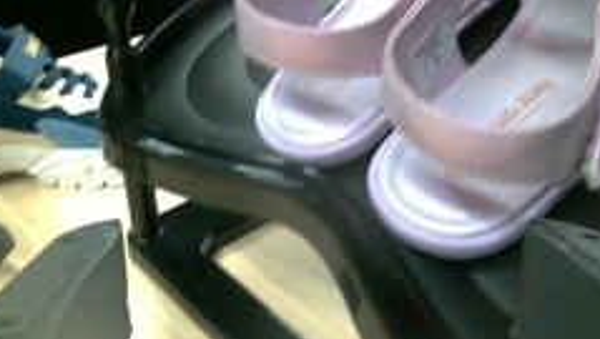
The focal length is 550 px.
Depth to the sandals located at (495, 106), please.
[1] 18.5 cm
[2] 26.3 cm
[1]
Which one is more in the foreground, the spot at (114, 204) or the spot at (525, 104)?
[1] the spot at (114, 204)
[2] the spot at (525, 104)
[2]
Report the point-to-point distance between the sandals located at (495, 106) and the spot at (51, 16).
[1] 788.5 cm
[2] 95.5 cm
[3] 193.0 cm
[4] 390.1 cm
[2]
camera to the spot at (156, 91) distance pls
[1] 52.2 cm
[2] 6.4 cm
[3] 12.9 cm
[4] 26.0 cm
[4]
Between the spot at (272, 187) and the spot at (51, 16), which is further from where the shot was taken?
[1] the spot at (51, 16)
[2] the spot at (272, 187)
[1]
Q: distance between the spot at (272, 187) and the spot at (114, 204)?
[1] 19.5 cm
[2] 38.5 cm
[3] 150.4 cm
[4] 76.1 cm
[1]
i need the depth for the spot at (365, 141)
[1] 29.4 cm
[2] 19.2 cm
[2]
